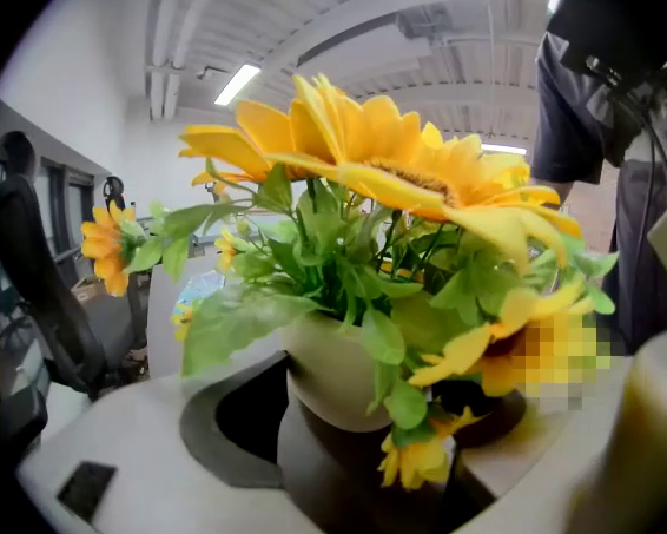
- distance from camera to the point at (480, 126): 2.17 m
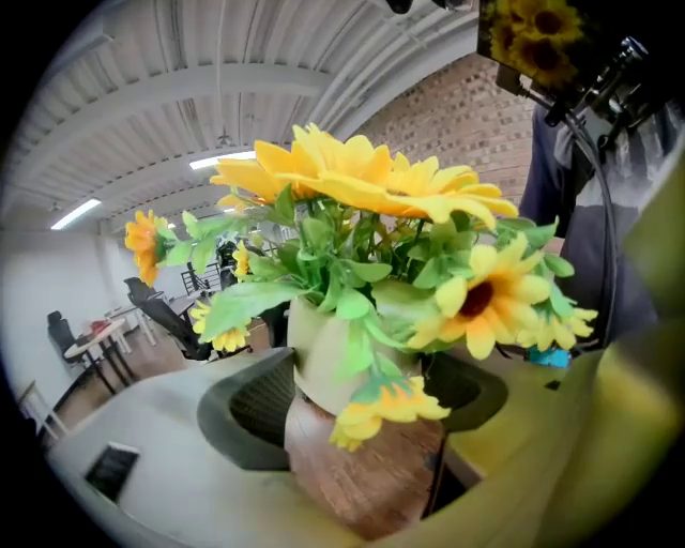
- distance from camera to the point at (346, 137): 1.77 m
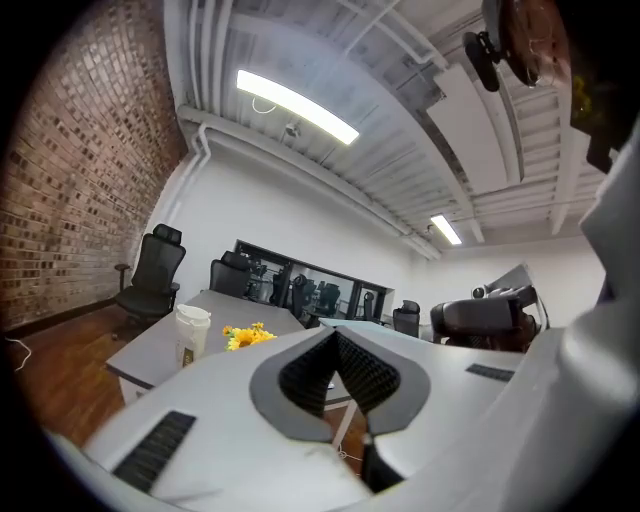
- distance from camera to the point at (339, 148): 1.92 m
